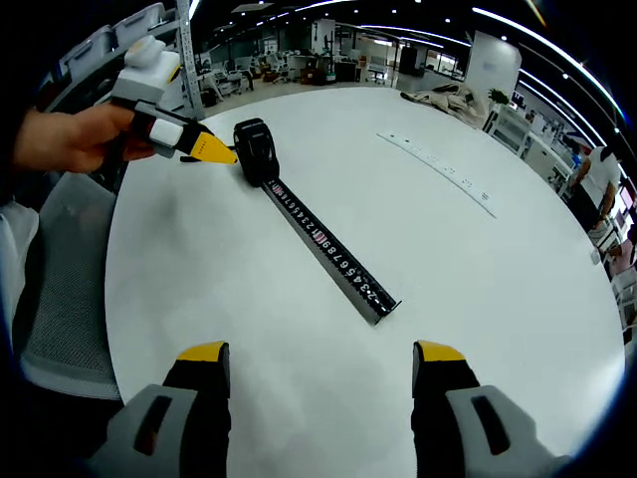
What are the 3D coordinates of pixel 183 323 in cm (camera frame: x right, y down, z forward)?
(-13.9, 7.7, 16.8)

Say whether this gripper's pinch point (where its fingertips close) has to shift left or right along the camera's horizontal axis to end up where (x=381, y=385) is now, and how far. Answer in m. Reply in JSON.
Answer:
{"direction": "right", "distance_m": 0.046}

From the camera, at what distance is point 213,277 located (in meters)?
0.200

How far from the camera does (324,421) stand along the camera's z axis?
0.126m

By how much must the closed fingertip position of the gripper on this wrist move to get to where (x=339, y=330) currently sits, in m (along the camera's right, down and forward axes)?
(0.011, 0.012, 0.049)

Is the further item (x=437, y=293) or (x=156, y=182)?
(x=156, y=182)

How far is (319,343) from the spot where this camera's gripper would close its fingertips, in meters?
0.047

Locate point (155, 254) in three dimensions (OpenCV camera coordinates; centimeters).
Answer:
(-21.8, 1.1, 21.3)

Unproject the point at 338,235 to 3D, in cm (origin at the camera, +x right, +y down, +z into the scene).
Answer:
(1.9, -1.2, 23.5)

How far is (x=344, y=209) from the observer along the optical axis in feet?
0.853

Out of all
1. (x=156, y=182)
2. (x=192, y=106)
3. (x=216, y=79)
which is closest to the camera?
(x=156, y=182)

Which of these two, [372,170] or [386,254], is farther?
[372,170]

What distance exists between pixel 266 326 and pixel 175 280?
0.400ft

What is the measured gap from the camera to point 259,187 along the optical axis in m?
0.283

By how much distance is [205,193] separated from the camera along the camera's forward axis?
0.279 metres

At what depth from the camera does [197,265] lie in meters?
0.207

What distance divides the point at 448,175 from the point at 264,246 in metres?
0.343

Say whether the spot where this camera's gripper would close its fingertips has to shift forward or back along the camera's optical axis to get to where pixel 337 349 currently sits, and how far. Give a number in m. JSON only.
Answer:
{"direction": "forward", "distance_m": 0.039}

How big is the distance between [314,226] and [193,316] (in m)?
0.160

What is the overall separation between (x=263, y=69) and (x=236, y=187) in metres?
5.657

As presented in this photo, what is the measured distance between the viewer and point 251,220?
0.807ft

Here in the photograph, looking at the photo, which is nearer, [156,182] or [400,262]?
[400,262]

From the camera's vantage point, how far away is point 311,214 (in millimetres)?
233

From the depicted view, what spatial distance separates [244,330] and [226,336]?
19 millimetres

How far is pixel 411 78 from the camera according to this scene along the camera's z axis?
165.19 inches

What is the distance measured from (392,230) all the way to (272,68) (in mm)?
5641

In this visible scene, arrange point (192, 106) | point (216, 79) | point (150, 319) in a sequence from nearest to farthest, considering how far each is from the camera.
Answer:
1. point (150, 319)
2. point (192, 106)
3. point (216, 79)
